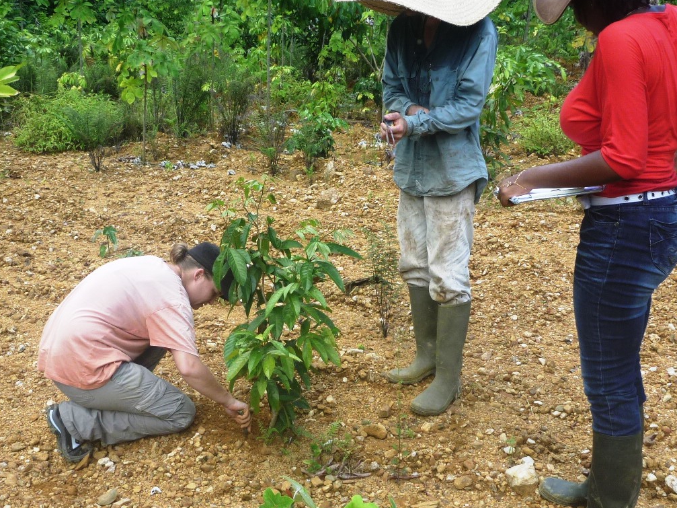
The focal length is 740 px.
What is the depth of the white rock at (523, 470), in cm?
248.6
